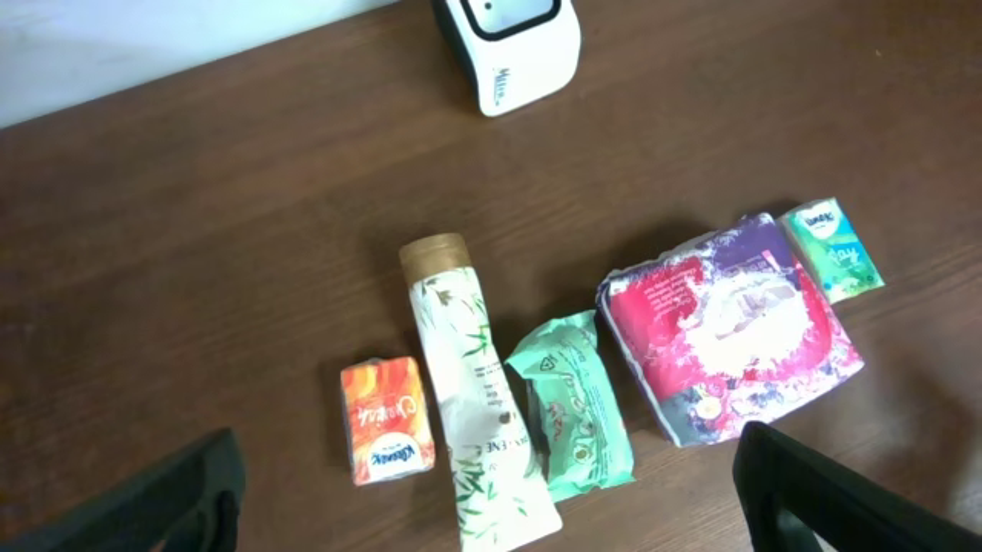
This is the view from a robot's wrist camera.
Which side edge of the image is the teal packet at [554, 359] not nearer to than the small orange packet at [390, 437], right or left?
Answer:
left
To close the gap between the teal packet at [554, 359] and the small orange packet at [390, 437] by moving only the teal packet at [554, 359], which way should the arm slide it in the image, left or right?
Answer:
left
